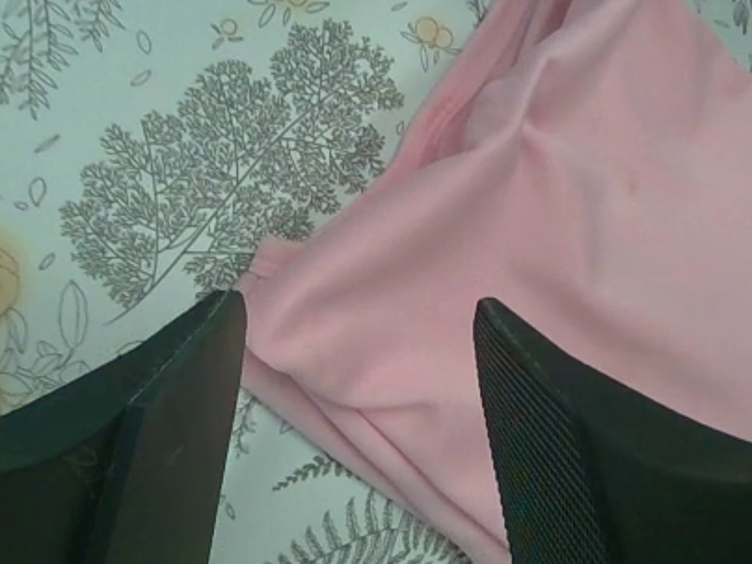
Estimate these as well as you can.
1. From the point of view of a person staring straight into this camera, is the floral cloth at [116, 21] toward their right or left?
right
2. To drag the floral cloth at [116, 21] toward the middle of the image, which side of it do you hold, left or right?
right
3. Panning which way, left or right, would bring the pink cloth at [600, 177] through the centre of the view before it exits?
right
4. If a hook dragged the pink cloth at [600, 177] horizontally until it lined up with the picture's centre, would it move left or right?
left
